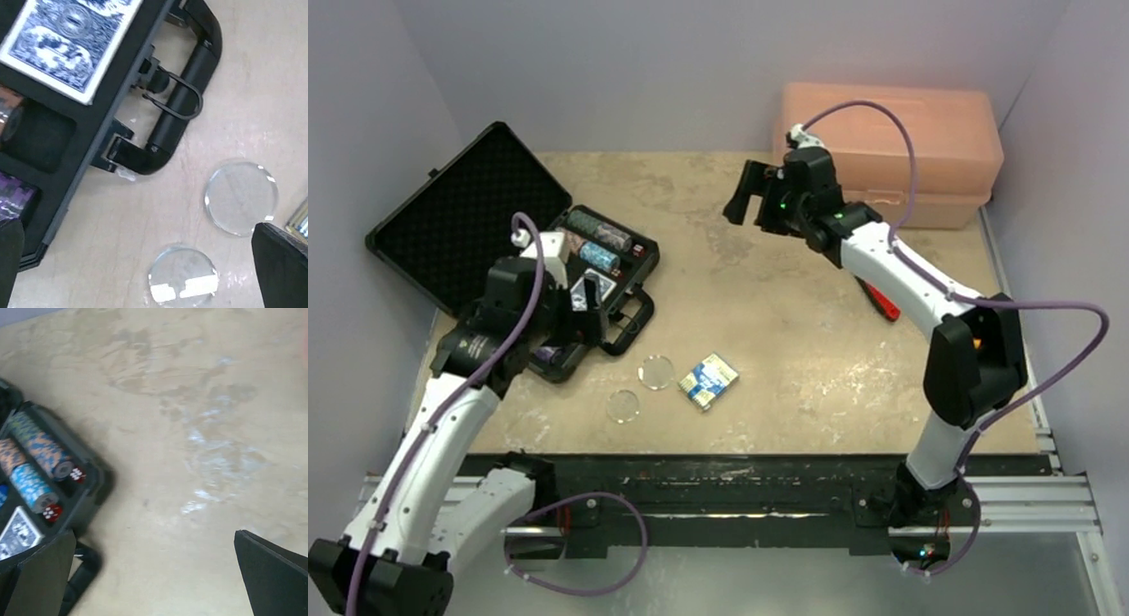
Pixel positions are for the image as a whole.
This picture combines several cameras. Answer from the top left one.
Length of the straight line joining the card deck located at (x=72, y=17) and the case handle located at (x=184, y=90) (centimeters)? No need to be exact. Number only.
10
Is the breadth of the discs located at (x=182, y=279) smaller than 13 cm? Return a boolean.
true
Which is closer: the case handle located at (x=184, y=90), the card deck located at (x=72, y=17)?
card deck
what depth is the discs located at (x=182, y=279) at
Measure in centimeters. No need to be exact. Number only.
33
